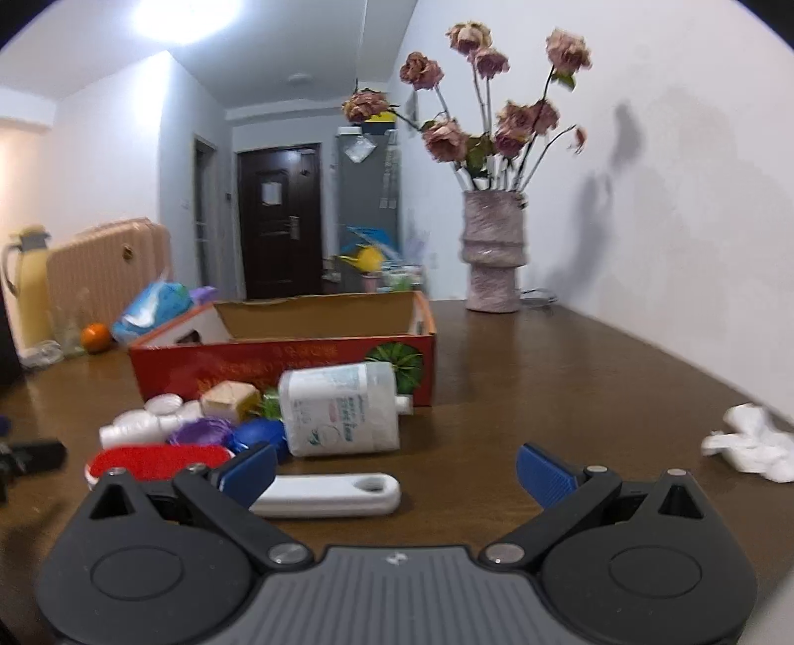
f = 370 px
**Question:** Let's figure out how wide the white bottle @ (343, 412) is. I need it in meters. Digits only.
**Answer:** 0.083

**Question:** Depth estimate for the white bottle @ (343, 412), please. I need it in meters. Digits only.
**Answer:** 0.258

